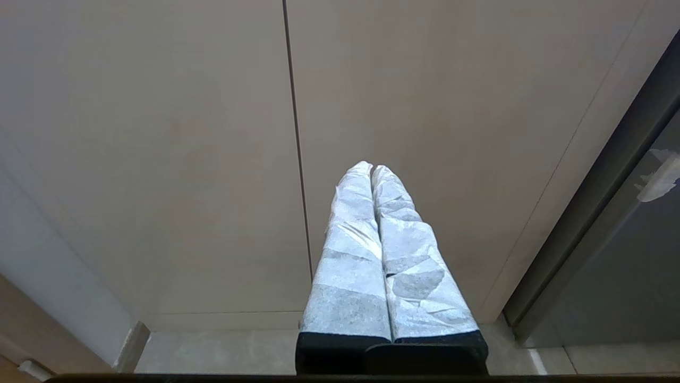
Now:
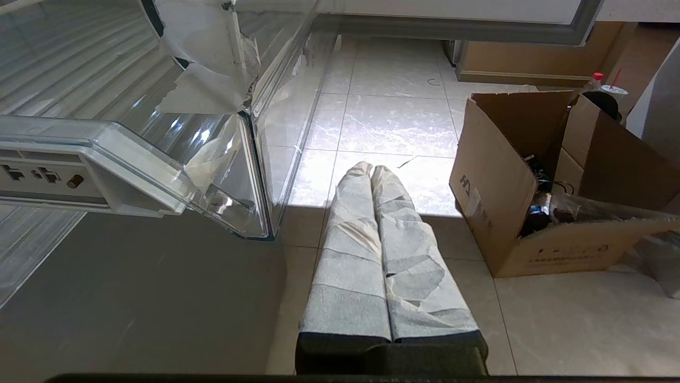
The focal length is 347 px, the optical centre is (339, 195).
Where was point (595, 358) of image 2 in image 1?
out of view
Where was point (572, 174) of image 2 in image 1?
out of view
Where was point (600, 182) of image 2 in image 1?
out of view
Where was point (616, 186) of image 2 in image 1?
out of view
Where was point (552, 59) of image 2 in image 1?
out of view
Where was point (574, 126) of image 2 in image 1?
out of view
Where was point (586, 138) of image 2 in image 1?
out of view
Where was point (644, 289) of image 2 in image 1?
out of view
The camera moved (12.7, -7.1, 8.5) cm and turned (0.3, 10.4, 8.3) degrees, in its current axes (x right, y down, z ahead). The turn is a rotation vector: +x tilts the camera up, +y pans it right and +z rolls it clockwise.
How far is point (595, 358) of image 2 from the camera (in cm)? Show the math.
Same point in image 1: out of view, so can't triangulate
Depth by eye ≈ 91.7 cm
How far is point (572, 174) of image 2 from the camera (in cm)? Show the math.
Same point in image 1: out of view, so can't triangulate
Depth by eye ≈ 120.6 cm
